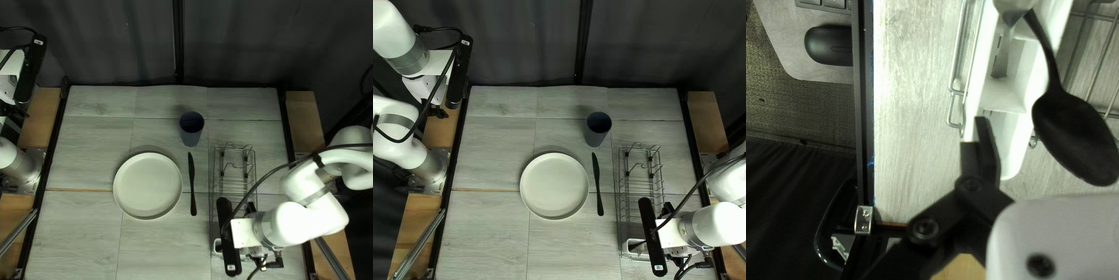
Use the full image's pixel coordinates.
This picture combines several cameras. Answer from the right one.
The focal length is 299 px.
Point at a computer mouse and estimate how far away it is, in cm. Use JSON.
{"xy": [828, 45], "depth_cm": 48.5}
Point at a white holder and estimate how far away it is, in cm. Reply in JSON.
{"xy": [1003, 97], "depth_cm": 23.4}
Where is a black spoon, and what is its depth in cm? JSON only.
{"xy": [1074, 136], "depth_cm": 15.2}
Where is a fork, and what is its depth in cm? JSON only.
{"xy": [1013, 3], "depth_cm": 17.0}
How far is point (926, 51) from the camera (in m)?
0.29
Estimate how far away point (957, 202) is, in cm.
10.7
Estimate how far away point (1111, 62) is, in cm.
29.3
